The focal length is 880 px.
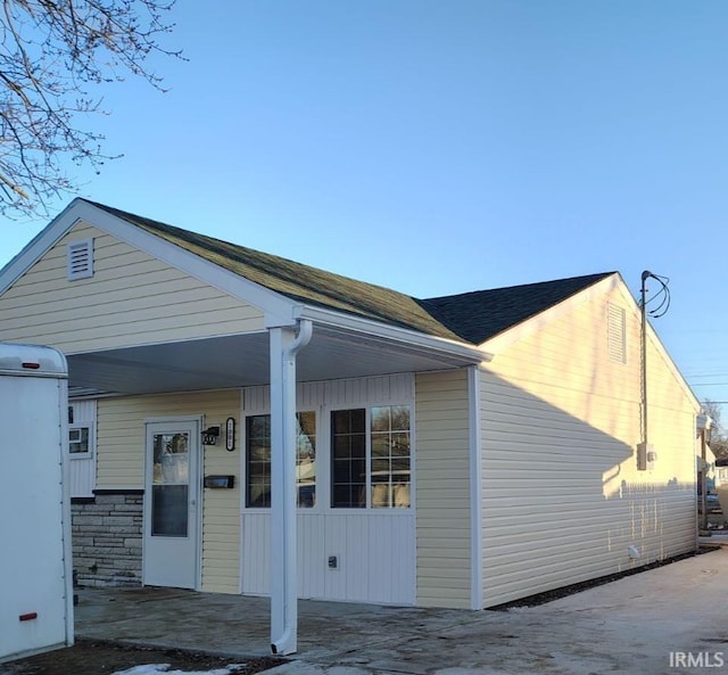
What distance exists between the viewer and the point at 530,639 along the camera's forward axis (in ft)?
25.1

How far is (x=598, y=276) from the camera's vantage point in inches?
512

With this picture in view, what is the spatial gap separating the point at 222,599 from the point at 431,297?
5.83 meters

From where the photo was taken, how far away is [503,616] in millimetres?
8930

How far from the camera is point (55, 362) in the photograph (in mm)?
6074

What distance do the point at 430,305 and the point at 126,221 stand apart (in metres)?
5.55

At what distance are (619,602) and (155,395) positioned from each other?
21.9 feet

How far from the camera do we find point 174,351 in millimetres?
8586

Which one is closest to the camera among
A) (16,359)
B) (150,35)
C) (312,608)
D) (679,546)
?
(16,359)

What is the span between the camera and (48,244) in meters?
9.12

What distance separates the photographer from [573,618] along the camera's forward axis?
8.73 m

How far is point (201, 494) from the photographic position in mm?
11594

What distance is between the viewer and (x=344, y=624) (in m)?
8.60

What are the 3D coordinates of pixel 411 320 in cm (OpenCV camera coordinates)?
(51, -19, 954)

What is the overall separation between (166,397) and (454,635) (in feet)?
19.3

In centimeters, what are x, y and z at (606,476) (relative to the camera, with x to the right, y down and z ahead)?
(355, 203, 1282)

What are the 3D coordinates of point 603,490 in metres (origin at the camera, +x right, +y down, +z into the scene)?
(3.46, 2.20, 12.67)

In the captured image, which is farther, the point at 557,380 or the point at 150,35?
the point at 557,380

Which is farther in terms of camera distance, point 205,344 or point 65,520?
point 205,344

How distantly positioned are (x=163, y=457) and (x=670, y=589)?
6.86 meters

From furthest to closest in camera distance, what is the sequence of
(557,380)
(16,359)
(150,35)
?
(557,380), (150,35), (16,359)

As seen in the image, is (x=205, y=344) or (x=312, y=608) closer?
(x=205, y=344)

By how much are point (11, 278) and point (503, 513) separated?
5995mm
